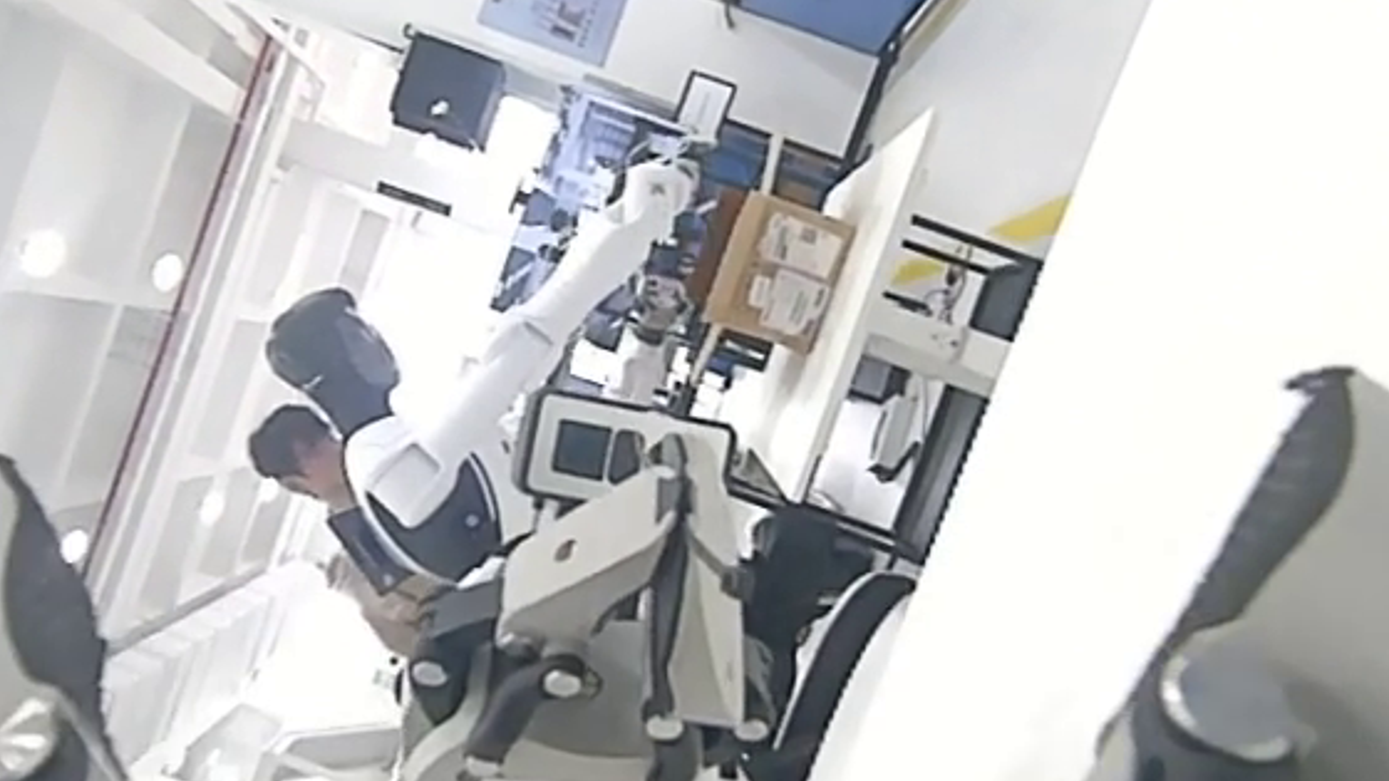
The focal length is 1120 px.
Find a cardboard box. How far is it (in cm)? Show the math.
Location: (777, 266)
Endpoints: (754, 336), (799, 207)
Span in the image = √((799 − 754)² + (336 − 207)²) = 137 px
Physical span ≈ 22.8 cm
Depth = focal length × physical span / span in the image = 1120 × 22.8 / 137 = 186.4 cm
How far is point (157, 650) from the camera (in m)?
5.42
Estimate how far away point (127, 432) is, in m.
5.57
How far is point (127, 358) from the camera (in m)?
5.50
